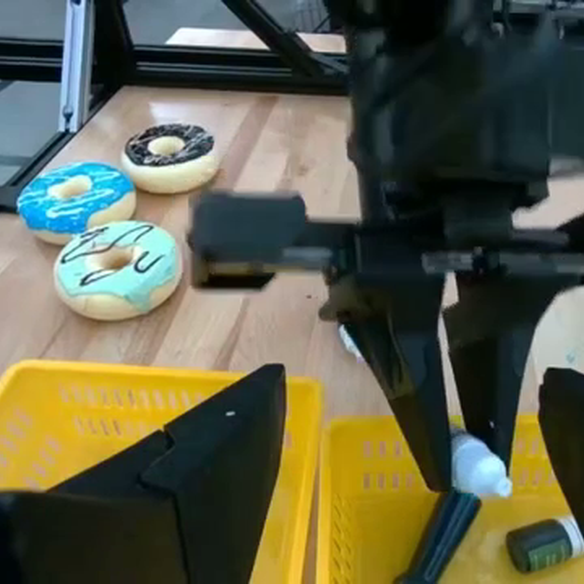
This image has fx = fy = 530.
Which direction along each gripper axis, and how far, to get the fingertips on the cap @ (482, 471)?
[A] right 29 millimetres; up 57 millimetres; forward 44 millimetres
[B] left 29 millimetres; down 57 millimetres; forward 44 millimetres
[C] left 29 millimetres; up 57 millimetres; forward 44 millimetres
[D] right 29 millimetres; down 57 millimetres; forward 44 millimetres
D
